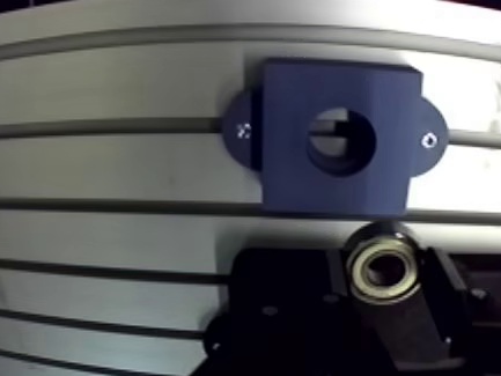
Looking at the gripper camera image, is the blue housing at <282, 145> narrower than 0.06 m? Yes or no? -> no
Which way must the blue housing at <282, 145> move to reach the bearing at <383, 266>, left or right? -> right
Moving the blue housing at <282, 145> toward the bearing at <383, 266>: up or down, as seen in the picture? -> down
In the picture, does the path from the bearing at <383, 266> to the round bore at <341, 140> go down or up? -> up
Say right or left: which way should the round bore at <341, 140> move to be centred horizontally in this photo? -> left
